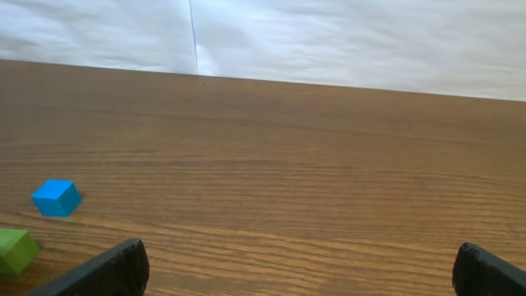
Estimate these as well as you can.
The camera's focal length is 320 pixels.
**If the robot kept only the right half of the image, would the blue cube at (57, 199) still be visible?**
No.

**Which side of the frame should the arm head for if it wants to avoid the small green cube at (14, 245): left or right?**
Right.

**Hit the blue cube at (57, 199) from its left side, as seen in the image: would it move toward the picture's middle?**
Yes.

